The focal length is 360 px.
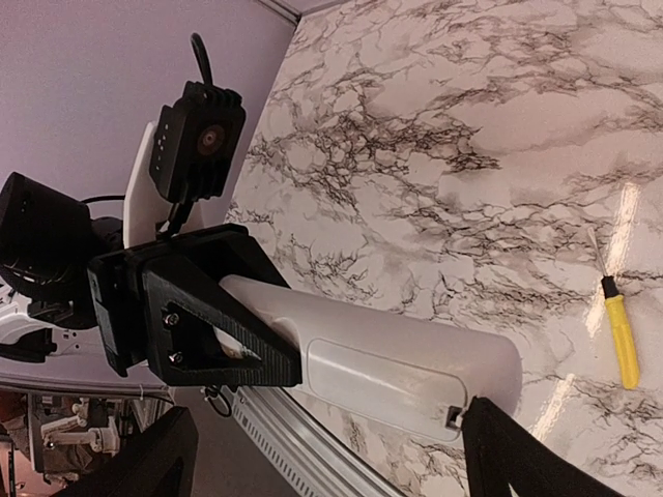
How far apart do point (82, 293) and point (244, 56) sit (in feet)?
2.355

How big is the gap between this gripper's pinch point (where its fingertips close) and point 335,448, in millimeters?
400

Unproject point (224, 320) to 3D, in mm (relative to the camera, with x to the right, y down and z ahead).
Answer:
(-40, 30, 139)

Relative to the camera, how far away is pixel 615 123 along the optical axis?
0.837 ft

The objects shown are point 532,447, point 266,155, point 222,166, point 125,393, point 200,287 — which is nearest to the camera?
point 532,447

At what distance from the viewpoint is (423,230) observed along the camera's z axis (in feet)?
1.326

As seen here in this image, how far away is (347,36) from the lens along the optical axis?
22.93 inches

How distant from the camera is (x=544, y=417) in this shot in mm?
262

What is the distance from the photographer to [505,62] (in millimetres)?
354

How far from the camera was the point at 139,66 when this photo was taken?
2.002ft

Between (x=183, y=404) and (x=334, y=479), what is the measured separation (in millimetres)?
495

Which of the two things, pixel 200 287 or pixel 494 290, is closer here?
pixel 200 287

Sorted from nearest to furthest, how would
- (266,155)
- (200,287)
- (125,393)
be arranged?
(200,287) → (266,155) → (125,393)

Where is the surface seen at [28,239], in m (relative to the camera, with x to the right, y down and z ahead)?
(-0.167, -0.003, 0.154)

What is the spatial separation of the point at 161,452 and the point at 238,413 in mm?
595

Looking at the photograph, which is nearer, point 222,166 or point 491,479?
point 491,479

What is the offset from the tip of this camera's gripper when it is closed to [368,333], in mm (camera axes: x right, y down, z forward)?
(13, -21, 27)

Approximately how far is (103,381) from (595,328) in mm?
951

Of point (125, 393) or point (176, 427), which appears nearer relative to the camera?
point (176, 427)

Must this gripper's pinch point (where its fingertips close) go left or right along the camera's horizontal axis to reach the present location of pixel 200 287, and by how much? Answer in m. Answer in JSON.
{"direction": "left", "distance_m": 0.055}

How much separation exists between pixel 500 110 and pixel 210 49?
0.638 m

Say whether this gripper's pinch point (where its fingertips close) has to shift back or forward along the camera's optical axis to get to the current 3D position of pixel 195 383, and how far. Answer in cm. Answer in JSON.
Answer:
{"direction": "forward", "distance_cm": 6.3}

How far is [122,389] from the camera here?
2.469ft

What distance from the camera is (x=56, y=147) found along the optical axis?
54.8 cm

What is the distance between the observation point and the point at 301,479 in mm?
453

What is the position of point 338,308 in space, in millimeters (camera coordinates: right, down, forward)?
(6, 24, 135)
